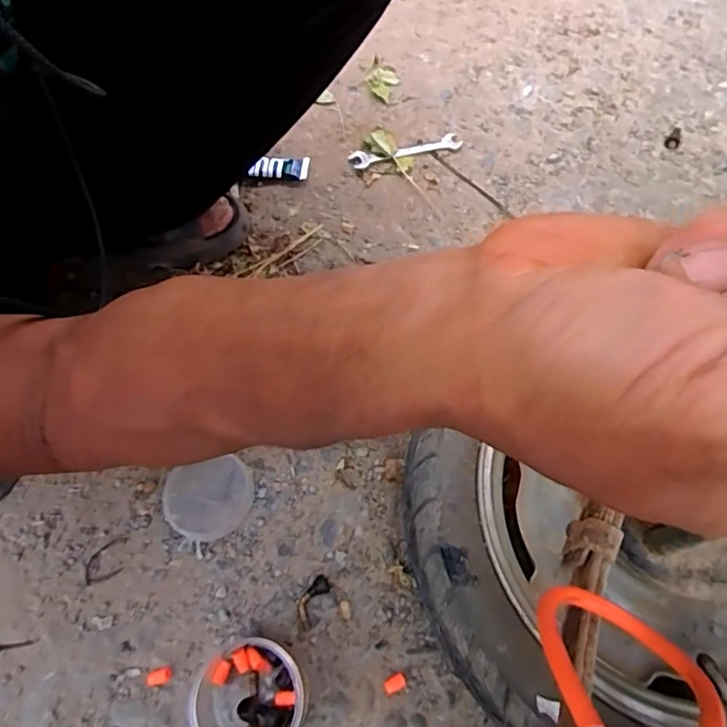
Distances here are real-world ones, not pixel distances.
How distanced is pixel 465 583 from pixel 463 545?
2.7cm

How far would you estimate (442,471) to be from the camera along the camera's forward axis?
0.443m

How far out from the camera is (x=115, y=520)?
0.523 meters

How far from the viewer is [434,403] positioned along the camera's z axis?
14.2 centimetres

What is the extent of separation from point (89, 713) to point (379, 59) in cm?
82.1

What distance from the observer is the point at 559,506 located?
18.79 inches

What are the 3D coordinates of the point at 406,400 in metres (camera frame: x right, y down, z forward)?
(0.011, 0.010, 0.148)

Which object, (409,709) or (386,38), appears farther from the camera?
(386,38)

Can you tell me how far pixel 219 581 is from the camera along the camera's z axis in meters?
0.494

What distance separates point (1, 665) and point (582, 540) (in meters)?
0.481

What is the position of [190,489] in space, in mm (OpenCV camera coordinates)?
(-164, 120, 526)

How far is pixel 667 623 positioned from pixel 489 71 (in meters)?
0.686

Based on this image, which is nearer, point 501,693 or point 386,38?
point 501,693

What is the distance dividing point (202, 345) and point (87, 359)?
76mm

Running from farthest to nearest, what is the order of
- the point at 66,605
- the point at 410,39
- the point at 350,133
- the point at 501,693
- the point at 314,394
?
the point at 410,39 > the point at 350,133 > the point at 66,605 > the point at 501,693 > the point at 314,394

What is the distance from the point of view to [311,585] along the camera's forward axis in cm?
48.2

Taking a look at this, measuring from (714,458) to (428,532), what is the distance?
336 millimetres

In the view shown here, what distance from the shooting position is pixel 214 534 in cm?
50.3

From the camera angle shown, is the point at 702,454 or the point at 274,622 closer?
the point at 702,454

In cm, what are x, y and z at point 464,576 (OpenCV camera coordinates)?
(7.4, 15.5, 40.7)

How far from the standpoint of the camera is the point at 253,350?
0.199 metres

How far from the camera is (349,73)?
0.780 meters

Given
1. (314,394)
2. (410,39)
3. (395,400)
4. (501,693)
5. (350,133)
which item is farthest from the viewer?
(410,39)
